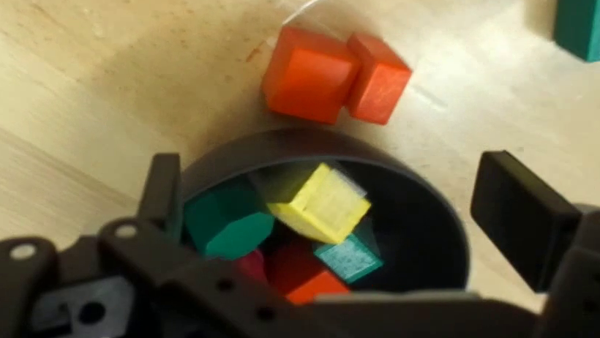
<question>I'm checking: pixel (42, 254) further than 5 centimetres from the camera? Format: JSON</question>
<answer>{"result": true}</answer>
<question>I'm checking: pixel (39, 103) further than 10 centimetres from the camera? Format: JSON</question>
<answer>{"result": true}</answer>
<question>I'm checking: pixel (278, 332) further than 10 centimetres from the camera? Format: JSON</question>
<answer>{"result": false}</answer>
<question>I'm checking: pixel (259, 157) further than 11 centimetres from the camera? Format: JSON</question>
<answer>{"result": true}</answer>
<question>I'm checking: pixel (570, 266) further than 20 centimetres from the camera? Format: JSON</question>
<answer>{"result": false}</answer>
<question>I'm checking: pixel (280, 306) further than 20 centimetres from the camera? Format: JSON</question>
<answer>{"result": false}</answer>
